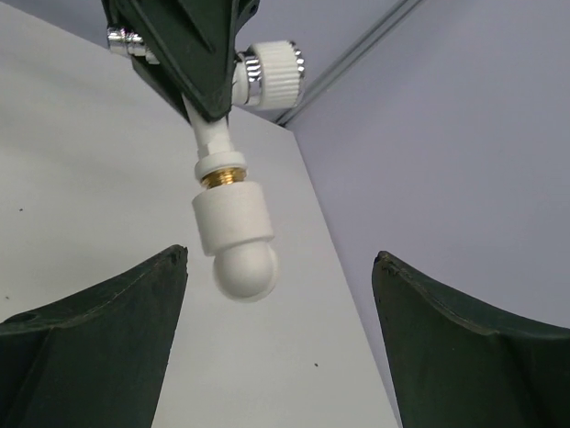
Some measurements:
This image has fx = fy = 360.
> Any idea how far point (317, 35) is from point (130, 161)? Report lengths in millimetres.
It's about 499 mm.
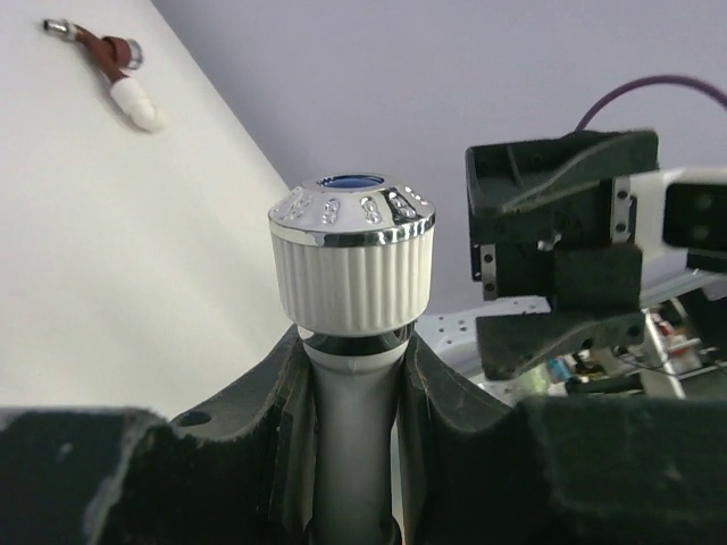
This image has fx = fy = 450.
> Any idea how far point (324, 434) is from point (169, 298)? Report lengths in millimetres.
It's about 432 mm.
